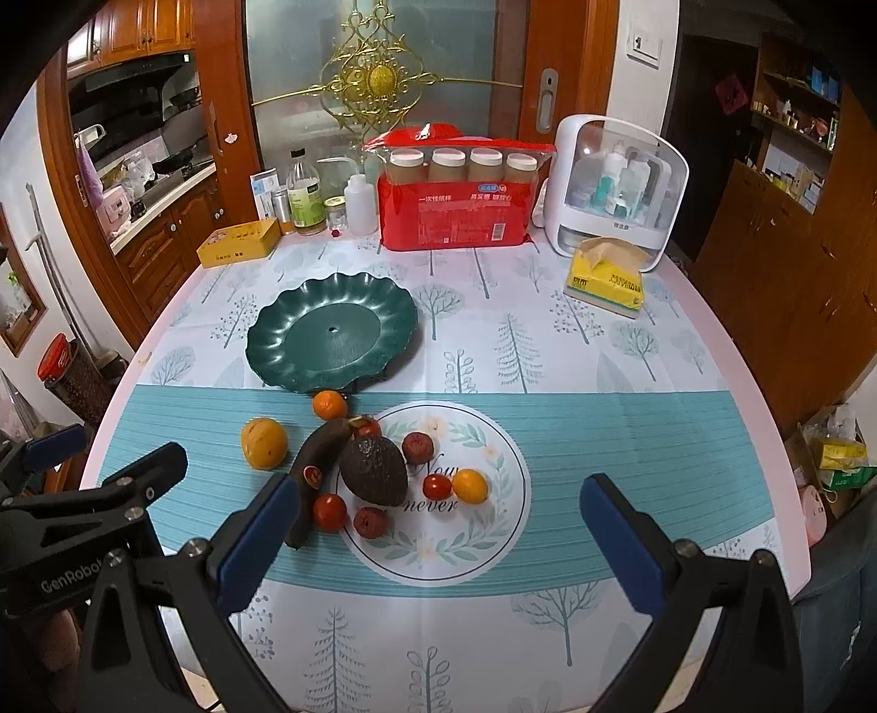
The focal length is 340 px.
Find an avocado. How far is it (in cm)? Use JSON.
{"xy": [374, 470], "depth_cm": 28.2}
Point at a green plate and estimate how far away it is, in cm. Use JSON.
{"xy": [331, 340], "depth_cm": 43.8}
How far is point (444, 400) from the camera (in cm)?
39.0
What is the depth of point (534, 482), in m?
0.327
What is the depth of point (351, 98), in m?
0.508
